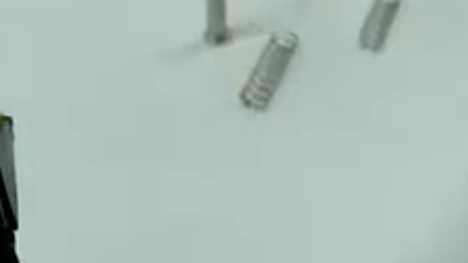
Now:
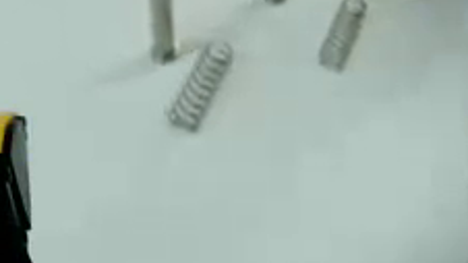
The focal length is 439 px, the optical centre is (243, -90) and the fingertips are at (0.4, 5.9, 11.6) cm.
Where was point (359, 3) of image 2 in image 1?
out of view
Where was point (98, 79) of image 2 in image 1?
[157, 60]
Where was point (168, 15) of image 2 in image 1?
[222, 0]
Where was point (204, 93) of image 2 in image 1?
[271, 77]
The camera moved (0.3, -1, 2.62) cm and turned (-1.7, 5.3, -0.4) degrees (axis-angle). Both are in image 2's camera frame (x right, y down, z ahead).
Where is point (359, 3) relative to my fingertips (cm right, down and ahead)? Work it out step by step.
Match in image 1: out of view, so can't triangulate
Depth by eye ≈ 26.4 cm
Right of the camera ≈ 7.3 cm
Down from the camera ≈ 5.8 cm
Offset = (right, down, depth) - fingertips = (7.3, 5.8, 26.4) - (0.4, 5.9, 11.6) = (6.9, -0.1, 14.8) cm
Would closing now pinch that exact spot? no
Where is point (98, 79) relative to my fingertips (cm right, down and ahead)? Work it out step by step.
Match in image 1: (157, 60)
Lens distortion: too large to triangulate
Depth by eye ≈ 21.2 cm
Right of the camera ≈ -7.7 cm
Down from the camera ≈ 9.0 cm
Offset = (right, down, depth) - fingertips = (-7.7, 9.0, 21.2) - (0.4, 5.9, 11.6) = (-8.1, 3.1, 9.6) cm
Would closing now pinch that exact spot? no
